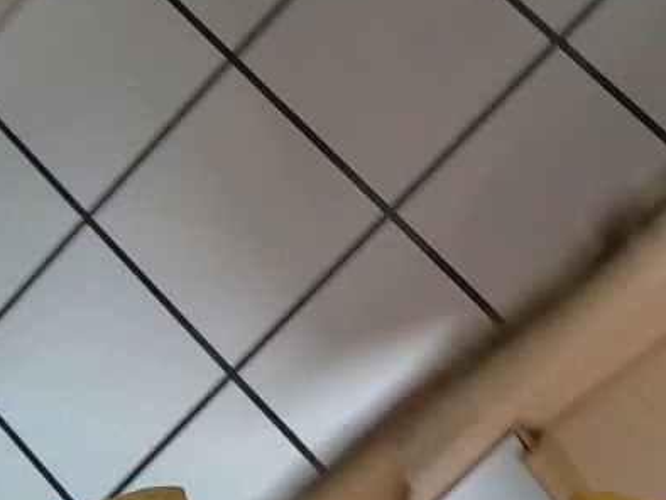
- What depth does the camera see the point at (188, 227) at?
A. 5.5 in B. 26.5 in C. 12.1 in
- C. 12.1 in
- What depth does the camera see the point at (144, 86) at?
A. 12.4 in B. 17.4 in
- A. 12.4 in
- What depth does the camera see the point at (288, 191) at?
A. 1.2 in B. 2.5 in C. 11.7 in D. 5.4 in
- C. 11.7 in
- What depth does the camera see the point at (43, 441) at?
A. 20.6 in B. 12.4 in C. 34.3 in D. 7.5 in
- B. 12.4 in
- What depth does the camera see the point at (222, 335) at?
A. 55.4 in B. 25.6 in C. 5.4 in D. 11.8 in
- D. 11.8 in
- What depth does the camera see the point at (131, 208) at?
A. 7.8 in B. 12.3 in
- B. 12.3 in
